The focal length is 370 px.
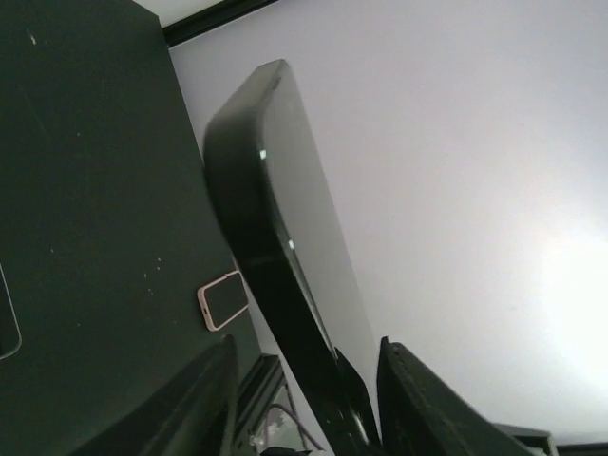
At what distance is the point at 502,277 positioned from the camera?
706 millimetres

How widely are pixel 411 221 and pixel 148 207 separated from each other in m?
0.473

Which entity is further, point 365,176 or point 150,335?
point 365,176

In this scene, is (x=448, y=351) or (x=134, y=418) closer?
(x=134, y=418)

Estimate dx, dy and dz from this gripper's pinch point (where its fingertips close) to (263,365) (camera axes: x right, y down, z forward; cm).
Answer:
(-8.9, 25.4, 69.9)

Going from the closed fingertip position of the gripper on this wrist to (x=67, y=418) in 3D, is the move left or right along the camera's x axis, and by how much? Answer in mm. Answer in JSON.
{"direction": "left", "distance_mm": 234}

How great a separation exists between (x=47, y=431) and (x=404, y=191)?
629 mm

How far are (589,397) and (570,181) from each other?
0.416 meters

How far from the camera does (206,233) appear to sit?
2.254 ft

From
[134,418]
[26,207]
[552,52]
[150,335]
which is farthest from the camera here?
[552,52]

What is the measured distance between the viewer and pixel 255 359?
759mm

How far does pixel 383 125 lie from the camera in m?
0.708

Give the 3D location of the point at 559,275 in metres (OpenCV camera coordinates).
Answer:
(0.467, 0.084, 0.681)

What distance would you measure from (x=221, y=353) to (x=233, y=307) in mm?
635

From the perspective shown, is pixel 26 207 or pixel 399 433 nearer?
pixel 399 433

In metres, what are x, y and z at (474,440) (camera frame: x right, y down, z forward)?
(0.024, 0.030, 0.054)

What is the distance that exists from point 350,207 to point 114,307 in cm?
46.2

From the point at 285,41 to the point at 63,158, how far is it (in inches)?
18.65

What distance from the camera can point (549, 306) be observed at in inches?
27.34

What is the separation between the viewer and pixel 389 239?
74.4 centimetres

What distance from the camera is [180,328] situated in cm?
55.6

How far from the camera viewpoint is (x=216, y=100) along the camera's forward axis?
775mm

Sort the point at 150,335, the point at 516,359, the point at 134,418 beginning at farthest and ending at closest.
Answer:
the point at 516,359
the point at 150,335
the point at 134,418

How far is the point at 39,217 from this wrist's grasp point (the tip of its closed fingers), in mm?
400

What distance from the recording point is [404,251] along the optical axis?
741mm

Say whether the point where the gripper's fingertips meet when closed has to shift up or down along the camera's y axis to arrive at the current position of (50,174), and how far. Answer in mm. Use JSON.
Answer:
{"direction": "up", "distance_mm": 95}

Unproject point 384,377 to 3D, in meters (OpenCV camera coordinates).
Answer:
(0.018, 0.033, 0.083)
